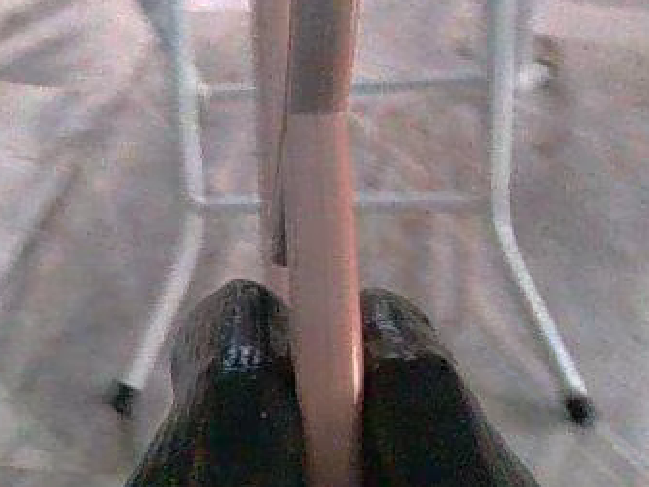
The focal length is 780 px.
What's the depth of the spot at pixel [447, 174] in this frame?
111.0 centimeters.
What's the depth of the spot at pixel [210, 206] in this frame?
90.0 centimeters.
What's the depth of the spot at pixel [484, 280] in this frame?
98.0 centimeters.
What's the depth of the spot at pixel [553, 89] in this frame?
121.6 centimeters.
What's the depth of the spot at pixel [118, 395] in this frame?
88.4 centimeters.
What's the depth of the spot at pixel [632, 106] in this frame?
117.3 centimeters.
